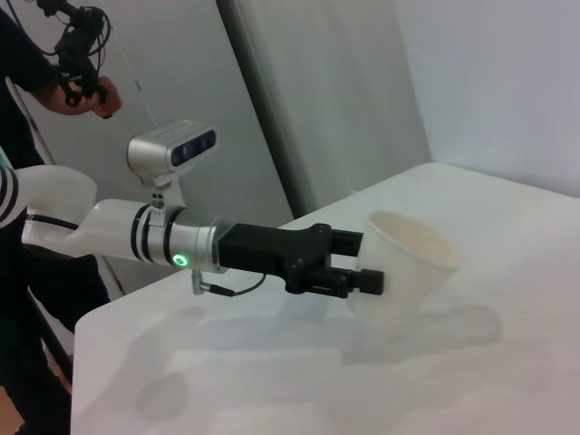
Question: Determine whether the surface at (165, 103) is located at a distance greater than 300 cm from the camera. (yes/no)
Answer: no

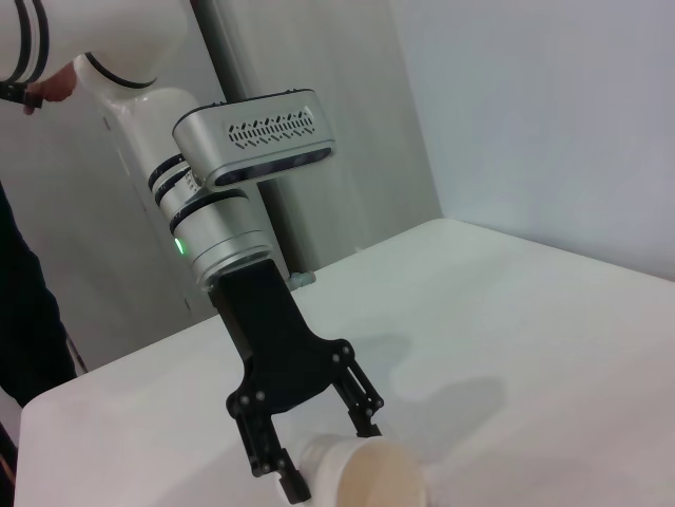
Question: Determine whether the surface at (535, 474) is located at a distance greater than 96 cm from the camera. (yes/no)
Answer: no

